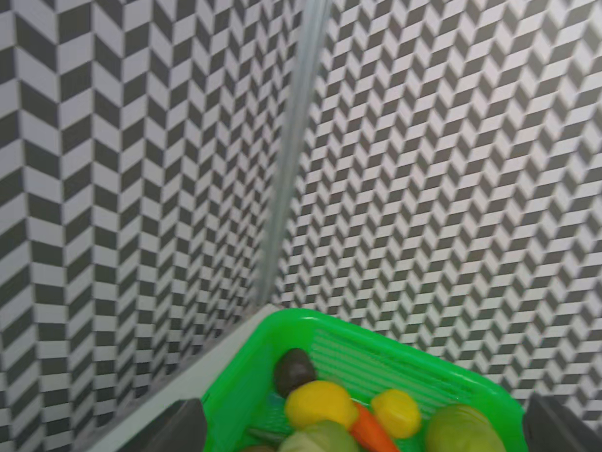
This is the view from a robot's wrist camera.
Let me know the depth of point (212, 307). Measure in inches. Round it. 22
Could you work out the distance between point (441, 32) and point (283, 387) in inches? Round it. 20
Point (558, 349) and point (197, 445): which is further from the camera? point (558, 349)
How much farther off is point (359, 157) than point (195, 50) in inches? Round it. 7
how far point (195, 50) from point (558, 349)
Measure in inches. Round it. 24
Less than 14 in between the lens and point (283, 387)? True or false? False.
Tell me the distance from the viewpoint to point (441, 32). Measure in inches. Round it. 17
